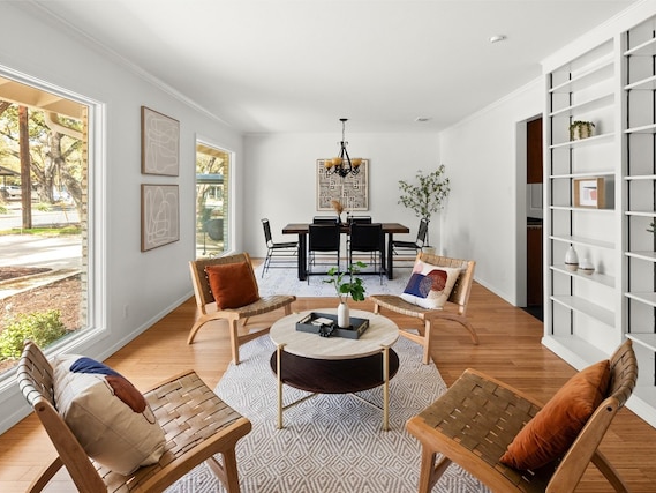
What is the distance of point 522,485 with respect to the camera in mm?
1326

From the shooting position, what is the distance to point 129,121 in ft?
12.3

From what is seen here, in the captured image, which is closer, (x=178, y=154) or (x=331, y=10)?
(x=331, y=10)

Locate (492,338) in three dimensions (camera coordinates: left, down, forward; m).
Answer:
(-1.52, 0.85, 3.70)

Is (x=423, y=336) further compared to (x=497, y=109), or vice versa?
(x=497, y=109)

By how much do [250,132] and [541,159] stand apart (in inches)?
209

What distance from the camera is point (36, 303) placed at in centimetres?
288

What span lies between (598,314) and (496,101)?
10.5 feet

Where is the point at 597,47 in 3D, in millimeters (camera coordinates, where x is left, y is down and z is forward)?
(-1981, -1455, 2918)

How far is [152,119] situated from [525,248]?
435 centimetres

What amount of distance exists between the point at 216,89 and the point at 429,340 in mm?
3541

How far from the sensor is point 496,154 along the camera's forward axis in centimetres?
529

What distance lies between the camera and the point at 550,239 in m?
3.50

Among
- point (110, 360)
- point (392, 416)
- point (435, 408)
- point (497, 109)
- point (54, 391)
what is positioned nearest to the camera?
point (54, 391)

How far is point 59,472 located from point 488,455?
78.1 inches

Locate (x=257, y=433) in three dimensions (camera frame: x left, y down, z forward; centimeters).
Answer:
(39, 104, 229)

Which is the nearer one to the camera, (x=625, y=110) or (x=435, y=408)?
(x=435, y=408)

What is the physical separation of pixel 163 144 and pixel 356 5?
2.66 m

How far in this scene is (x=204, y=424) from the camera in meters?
1.69

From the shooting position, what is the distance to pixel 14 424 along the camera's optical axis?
2.45 m

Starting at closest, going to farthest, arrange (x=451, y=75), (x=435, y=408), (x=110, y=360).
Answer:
(x=435, y=408) → (x=110, y=360) → (x=451, y=75)

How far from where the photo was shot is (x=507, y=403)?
1.81 metres

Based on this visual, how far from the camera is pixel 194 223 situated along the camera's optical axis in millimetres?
5395
